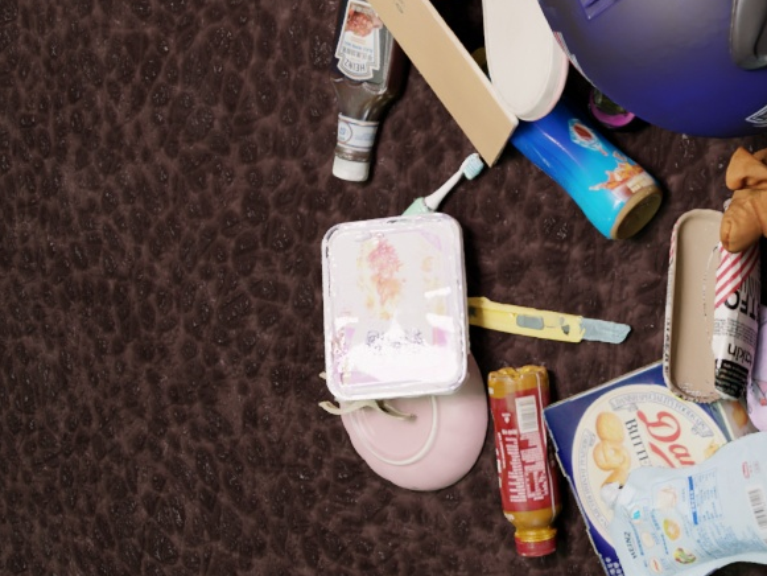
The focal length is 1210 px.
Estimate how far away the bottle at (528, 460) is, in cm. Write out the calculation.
Edges: (517, 367), (532, 557)
Real size ≈ 17.8 cm
Size in the image = sqrt((532 - 517)^2 + (557 - 367)^2) = 191 px
Depth = focal length * real size / size in the image = 1210 * 17.8 / 191 = 112.8 cm
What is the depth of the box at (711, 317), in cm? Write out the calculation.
Edges: (719, 210), (705, 402)
Real size ≈ 15.6 cm
Size in the image = sqrt((719 - 705)^2 + (402 - 210)^2) = 193 px
Depth = focal length * real size / size in the image = 1210 * 15.6 / 193 = 97.8 cm
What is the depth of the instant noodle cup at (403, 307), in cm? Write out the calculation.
Edges: (397, 216), (397, 398)
Real size ≈ 17.5 cm
Size in the image = 398 - 216 = 182 px
Depth = focal length * real size / size in the image = 1210 * 17.5 / 182 = 116.3 cm
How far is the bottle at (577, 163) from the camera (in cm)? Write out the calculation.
Edges: (524, 122), (636, 235)
Real size ≈ 14.0 cm
Size in the image = sqrt((636 - 524)^2 + (235 - 122)^2) = 159 px
Depth = focal length * real size / size in the image = 1210 * 14.0 / 159 = 106.5 cm
